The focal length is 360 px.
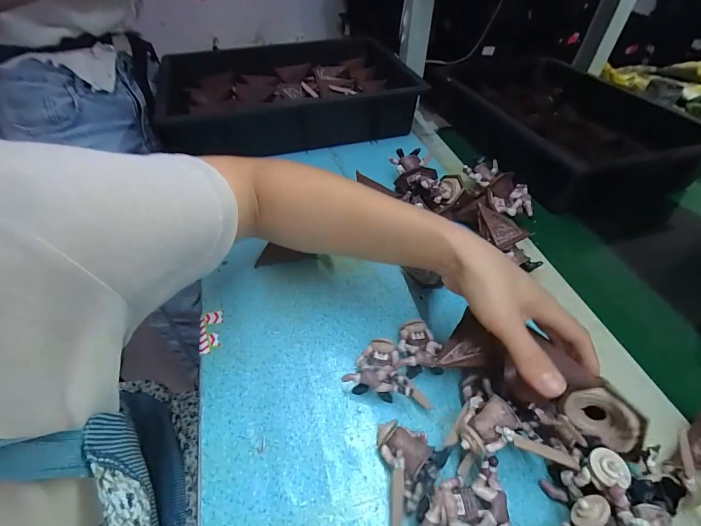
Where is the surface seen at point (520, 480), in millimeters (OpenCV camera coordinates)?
(143, 183, 300)

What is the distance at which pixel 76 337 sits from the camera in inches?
7.27

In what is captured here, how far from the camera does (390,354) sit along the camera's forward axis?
35.1 centimetres

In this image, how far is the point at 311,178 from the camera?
328 mm

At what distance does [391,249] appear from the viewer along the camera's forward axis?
0.33 metres

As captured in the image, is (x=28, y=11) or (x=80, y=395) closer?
(x=80, y=395)

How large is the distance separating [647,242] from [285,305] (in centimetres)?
69.4

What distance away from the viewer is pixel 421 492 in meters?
0.28

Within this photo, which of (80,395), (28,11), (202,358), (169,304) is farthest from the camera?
(169,304)

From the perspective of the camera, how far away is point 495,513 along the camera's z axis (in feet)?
0.85

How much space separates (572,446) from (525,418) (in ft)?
0.14

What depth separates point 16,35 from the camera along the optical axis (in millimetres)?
472

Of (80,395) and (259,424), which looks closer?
(80,395)

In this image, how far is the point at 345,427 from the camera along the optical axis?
32.7cm

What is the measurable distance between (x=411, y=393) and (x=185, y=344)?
0.74m

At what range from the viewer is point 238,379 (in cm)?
35.7

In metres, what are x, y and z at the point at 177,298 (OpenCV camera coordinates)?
(-0.376, 0.077, 0.778)

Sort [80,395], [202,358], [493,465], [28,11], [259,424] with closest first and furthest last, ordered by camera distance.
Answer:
[80,395]
[493,465]
[259,424]
[202,358]
[28,11]

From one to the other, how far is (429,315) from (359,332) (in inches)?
3.37

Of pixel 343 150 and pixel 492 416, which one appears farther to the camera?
pixel 343 150

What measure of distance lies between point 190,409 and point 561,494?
451 mm

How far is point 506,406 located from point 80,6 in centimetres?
70.2

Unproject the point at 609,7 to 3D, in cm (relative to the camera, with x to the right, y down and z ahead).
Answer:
(56.5, -55.7, 77.8)
